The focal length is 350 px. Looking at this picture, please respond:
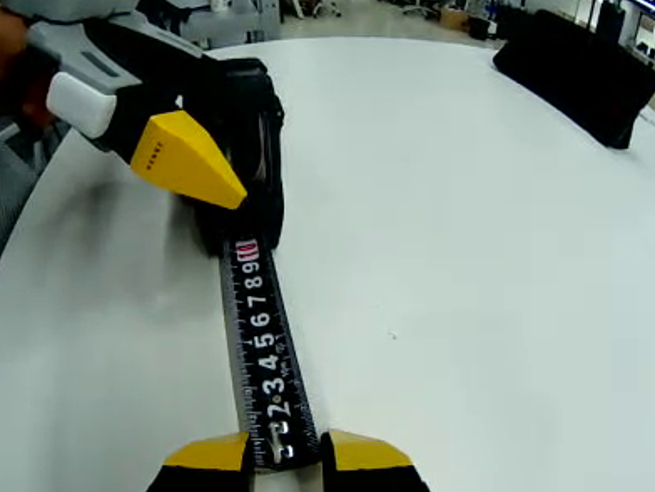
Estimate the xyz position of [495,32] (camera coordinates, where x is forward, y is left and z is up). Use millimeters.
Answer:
(3670, -2298, 2784)

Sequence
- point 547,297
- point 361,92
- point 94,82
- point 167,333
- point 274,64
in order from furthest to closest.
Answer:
point 274,64 > point 361,92 > point 547,297 > point 167,333 > point 94,82

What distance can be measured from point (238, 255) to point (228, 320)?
0.03 meters

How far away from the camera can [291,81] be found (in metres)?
0.34

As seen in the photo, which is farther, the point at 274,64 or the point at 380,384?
the point at 274,64

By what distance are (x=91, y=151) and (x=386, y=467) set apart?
320mm

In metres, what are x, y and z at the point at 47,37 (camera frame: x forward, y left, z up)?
(0.103, 0.123, 0.101)

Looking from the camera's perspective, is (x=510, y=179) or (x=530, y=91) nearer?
(x=510, y=179)

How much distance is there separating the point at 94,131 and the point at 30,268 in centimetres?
11.7

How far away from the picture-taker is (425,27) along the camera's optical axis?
355.4cm

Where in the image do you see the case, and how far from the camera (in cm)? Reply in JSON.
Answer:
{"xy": [251, 133], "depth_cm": 14.7}

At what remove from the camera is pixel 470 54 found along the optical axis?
0.49m

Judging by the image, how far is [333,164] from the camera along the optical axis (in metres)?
0.24

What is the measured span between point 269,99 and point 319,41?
0.39 meters

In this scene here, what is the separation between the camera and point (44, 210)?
203 mm

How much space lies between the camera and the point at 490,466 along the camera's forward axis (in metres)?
0.11

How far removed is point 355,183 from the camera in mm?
225

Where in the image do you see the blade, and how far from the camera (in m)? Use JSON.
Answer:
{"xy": [264, 342], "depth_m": 0.133}

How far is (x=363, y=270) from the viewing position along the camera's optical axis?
17.7 cm
